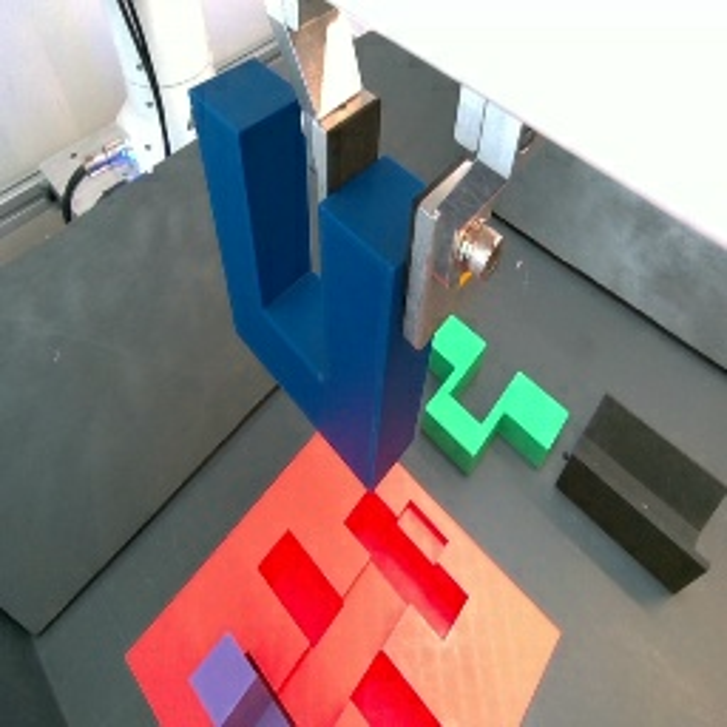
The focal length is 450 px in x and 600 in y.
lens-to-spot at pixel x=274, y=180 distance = 18.0 cm
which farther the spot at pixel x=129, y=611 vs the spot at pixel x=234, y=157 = the spot at pixel x=129, y=611
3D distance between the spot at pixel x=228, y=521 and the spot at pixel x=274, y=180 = 31.2 cm
